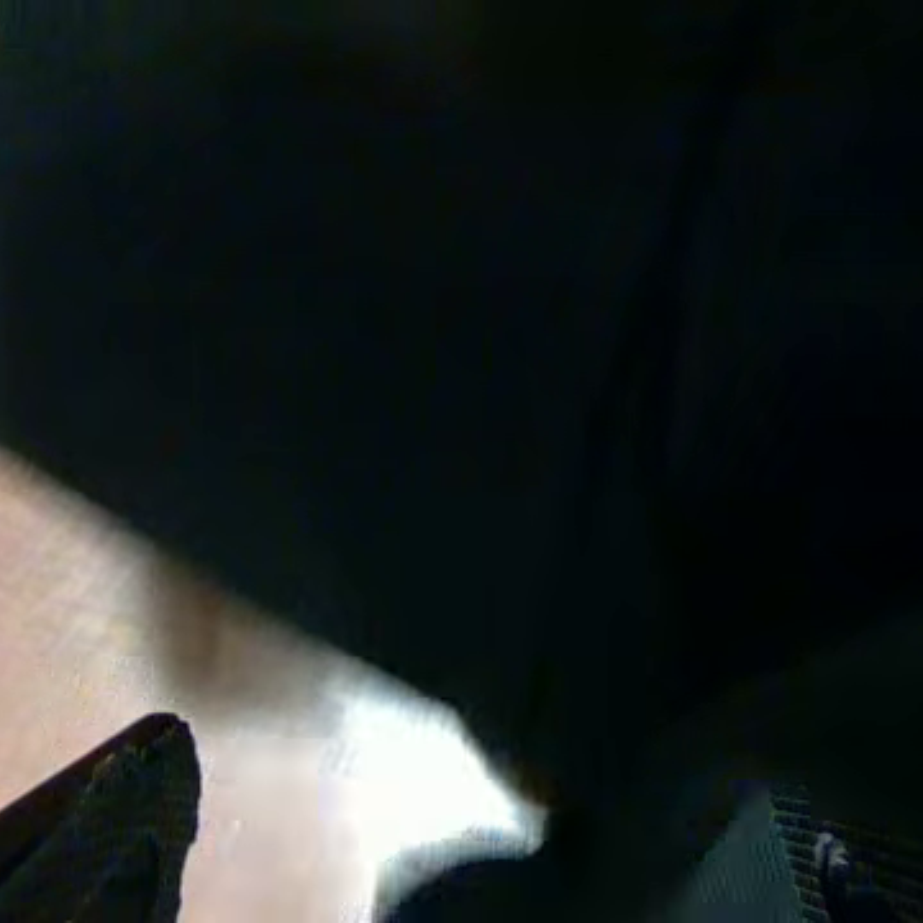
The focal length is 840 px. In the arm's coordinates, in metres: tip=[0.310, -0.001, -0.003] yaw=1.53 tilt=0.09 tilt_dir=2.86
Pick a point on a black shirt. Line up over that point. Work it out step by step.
Black shirt: pixel (688, 337)
Spot straight below the gripper: (478, 703)
Offset right in the picture ≈ 0.023 m
Offset up in the picture ≈ 0.046 m
Picture right, in the arm's axes = (cos(yaw), sin(yaw)) = (cos(1.53), sin(1.53)) = (0.041, 0.999)
Picture up, in the arm's axes = (-sin(yaw), cos(yaw)) = (-0.999, 0.041)
Move = offset right × picture right + offset up × picture up = 0.023 × (0.041, 0.999) + 0.046 × (-0.999, 0.041) = (-0.045, 0.025) m
New position = tip + move = (0.310, -0.001) + (-0.045, 0.025) = (0.265, 0.024) m
Distance to move = √((-0.045)² + 0.025²) = 0.051 m
Lined up before moving (within 0.02 m)? 0.051 ≥ 0.02, so no
